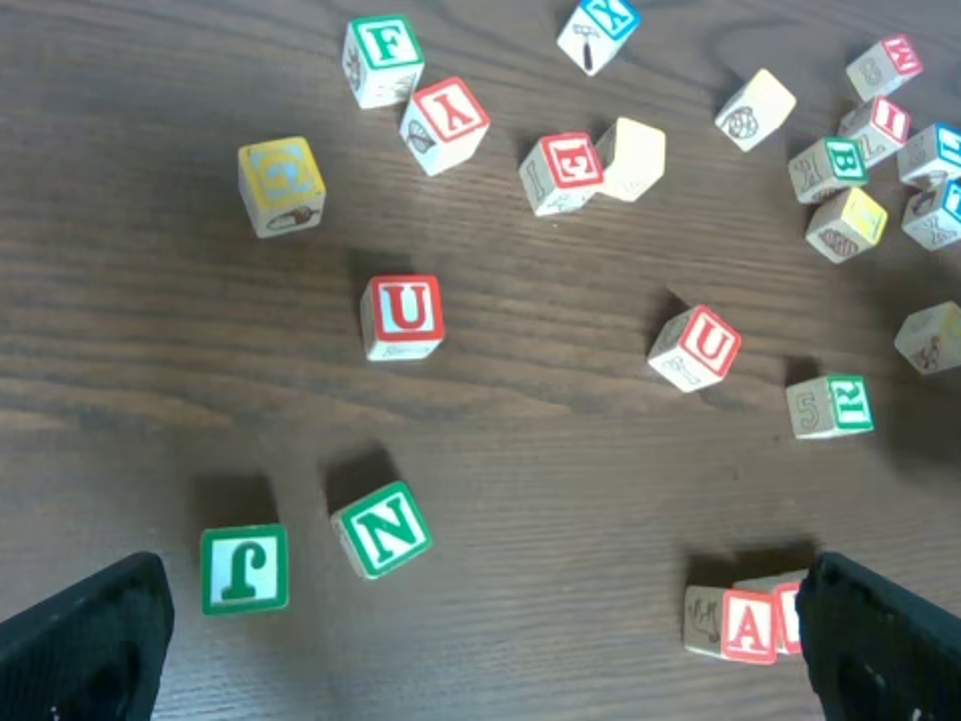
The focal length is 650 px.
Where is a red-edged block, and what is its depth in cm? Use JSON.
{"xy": [747, 647], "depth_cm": 29.5}
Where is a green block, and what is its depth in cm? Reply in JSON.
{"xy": [383, 529], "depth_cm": 25.7}
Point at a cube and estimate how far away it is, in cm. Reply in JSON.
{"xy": [245, 551], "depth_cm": 23.8}
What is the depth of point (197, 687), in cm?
24.9
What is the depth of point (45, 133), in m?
0.284
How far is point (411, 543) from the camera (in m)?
0.259
